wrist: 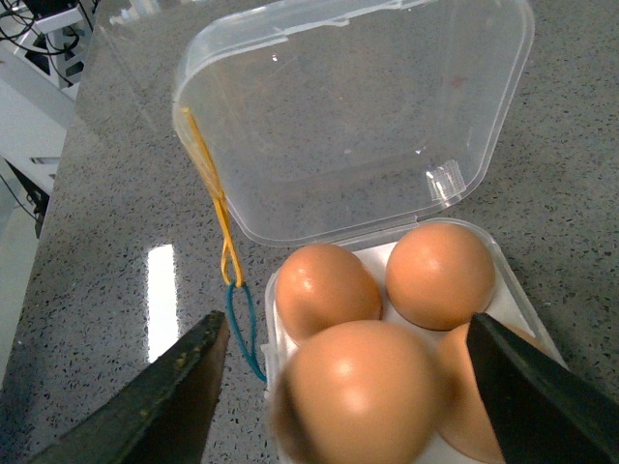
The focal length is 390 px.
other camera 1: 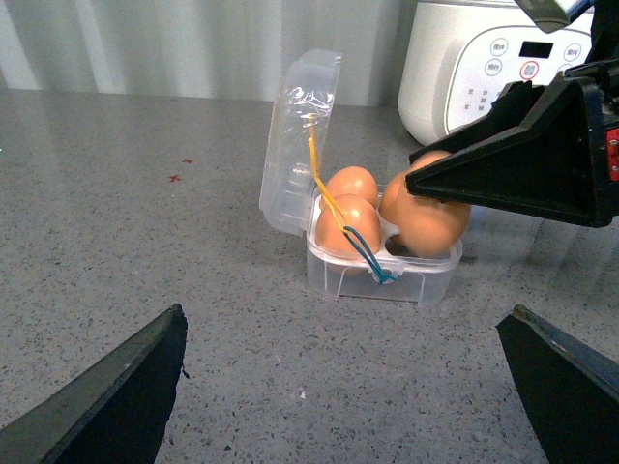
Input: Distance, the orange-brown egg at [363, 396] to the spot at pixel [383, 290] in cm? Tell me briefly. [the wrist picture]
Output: 7.6 cm
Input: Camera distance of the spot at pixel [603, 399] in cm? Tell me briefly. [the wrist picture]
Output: 6.7 cm or so.
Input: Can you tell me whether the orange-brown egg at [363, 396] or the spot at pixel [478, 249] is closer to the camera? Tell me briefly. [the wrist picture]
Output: The orange-brown egg at [363, 396] is closer.
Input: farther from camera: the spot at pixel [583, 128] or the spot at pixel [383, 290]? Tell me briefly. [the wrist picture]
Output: Farther: the spot at pixel [583, 128]
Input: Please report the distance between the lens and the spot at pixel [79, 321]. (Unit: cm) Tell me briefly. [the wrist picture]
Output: Somewhere near 22.6 cm.
